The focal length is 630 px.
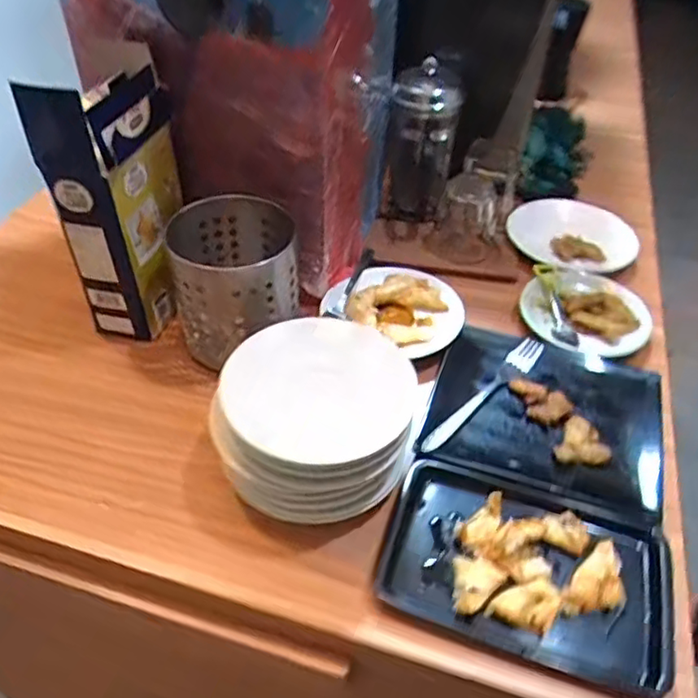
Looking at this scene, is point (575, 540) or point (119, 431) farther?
point (119, 431)

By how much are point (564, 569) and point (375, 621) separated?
151 mm

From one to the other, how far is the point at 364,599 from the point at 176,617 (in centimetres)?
14.7

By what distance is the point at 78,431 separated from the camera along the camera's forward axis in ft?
1.854

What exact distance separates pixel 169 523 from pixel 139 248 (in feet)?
0.837

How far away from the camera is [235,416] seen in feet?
1.468

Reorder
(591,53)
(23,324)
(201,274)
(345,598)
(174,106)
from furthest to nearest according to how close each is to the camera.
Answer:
(591,53) → (23,324) → (174,106) → (201,274) → (345,598)

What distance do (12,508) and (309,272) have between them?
1.128 feet

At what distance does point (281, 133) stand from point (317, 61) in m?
0.070

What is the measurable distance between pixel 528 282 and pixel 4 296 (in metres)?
0.585

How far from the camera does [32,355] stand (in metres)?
0.632

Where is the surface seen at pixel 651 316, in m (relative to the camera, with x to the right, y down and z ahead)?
(0.332, -0.035, 0.690)

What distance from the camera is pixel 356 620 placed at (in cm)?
45.2

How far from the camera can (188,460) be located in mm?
546

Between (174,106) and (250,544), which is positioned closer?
(250,544)

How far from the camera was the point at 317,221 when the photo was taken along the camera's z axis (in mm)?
635

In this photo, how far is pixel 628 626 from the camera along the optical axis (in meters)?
0.454

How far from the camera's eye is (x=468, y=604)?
44.2 cm

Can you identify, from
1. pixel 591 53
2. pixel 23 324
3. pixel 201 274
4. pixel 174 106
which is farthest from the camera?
pixel 591 53

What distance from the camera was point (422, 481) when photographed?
541 millimetres

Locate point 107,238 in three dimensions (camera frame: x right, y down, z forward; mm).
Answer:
(-216, -99, 561)

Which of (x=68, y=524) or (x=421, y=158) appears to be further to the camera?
(x=421, y=158)

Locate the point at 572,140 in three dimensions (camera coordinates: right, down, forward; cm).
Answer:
(32.1, -30.0, 90.2)
